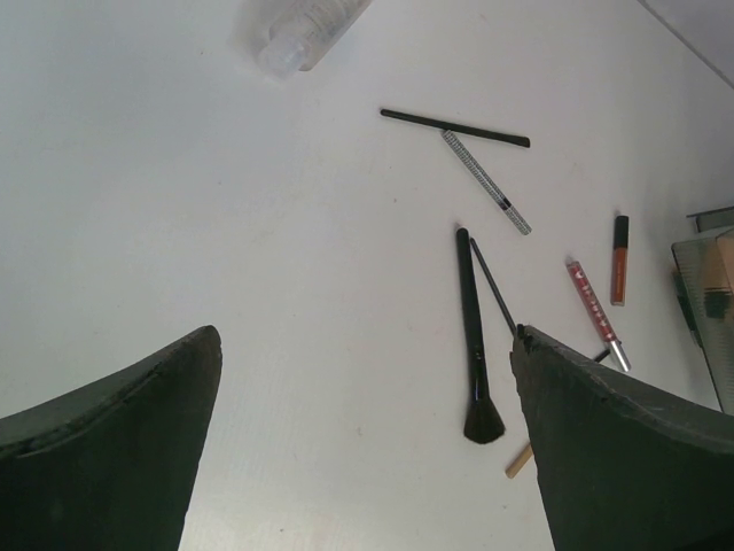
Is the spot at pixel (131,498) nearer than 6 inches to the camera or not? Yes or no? Yes
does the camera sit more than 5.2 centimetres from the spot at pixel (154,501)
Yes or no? Yes
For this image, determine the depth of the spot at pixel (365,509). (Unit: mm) About 381 millimetres.
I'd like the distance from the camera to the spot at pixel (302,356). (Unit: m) Estimated at 0.368 metres.
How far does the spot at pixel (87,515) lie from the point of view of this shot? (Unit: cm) The depth is 7.9 centimetres.
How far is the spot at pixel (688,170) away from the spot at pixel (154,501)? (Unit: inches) It comes to 29.4 inches.
